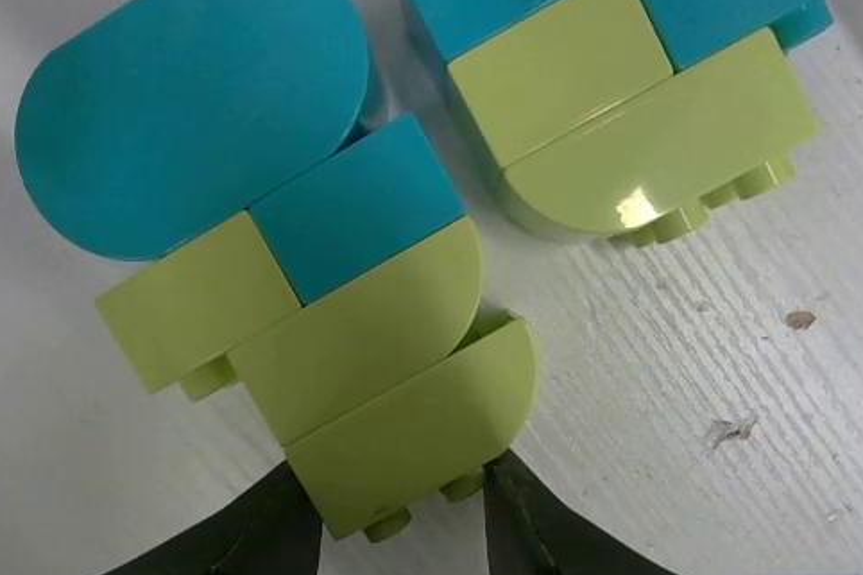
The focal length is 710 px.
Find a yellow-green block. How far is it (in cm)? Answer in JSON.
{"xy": [215, 292], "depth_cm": 11.8}
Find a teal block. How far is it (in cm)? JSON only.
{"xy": [228, 79], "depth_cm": 11.4}
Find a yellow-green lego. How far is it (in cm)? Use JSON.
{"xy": [704, 140], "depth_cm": 11.2}
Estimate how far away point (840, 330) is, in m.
0.14
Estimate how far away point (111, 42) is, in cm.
11.4
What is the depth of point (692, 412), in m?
0.15
